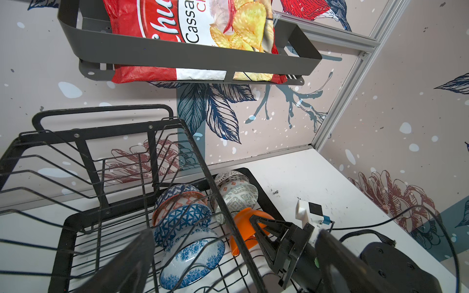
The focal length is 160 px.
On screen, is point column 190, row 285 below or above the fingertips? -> below
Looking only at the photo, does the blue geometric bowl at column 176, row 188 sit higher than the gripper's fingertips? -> yes
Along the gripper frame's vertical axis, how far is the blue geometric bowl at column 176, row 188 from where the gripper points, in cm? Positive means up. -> -14.6
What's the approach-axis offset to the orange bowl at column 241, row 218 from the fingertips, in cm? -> 18.1
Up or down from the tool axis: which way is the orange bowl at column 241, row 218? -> down
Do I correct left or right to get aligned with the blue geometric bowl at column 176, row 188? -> left
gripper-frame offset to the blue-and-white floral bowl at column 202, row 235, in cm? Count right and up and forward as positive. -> (-5.0, -16.9, 12.4)
